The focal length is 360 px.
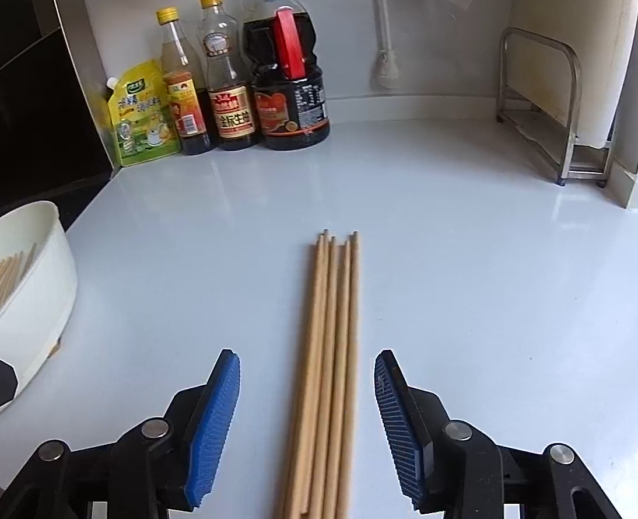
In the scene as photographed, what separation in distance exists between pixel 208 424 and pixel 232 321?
19.0 centimetres

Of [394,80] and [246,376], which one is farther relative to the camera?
[394,80]

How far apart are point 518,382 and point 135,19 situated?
2.276 feet

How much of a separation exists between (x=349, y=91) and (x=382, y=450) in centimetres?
51.4

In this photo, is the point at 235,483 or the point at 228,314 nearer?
the point at 235,483

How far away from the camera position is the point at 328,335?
0.241 m

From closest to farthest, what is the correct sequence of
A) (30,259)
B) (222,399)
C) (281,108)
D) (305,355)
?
1. (222,399)
2. (305,355)
3. (30,259)
4. (281,108)

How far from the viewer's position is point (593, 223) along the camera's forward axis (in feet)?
0.987

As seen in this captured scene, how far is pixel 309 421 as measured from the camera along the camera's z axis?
191mm

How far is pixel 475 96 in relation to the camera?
0.507 m

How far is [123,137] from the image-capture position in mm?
549

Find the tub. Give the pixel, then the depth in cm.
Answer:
(31, 302), 22.0 cm

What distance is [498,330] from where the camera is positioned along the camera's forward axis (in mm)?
229

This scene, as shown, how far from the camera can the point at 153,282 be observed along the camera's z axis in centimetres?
31.4

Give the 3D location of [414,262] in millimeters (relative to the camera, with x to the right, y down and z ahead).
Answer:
(80, 2, 291)

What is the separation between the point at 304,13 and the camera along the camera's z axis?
1.294 feet

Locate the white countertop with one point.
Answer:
(508, 289)

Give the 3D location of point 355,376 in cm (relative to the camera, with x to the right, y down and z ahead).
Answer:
(2.3, 7.2, 21.4)

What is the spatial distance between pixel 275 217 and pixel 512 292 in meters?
0.238
